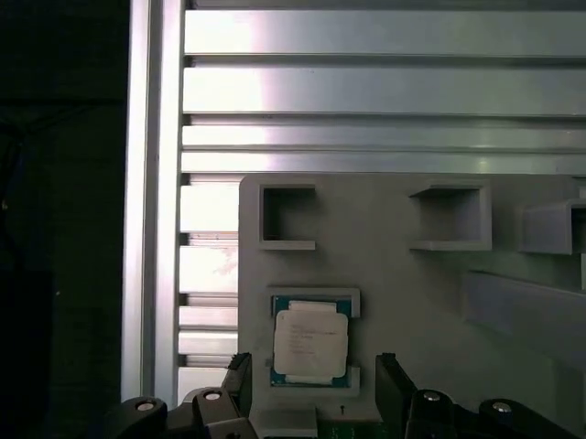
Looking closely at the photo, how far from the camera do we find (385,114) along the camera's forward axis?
0.24 meters

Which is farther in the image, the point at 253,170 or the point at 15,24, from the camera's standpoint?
the point at 15,24

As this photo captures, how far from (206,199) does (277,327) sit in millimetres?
95

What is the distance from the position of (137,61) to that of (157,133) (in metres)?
0.05

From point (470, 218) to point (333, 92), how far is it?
117 millimetres

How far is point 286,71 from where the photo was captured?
241 mm

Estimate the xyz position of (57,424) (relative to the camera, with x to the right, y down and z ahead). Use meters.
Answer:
(-0.694, 0.593, 1.060)

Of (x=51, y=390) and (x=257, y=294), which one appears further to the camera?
(x=51, y=390)

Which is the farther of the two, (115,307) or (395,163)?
(115,307)

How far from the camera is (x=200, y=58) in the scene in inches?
9.63

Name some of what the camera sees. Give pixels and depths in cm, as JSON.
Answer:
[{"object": "cpu", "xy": [311, 341], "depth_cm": 21.3}]

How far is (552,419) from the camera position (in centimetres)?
22.6

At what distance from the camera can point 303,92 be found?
24.0 cm

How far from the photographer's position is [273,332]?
22.3 centimetres

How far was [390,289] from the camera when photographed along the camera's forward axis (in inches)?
9.03

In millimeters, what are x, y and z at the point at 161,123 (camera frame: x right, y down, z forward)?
(-87, -68, 241)

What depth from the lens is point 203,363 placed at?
0.779 ft

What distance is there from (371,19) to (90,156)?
1067 mm
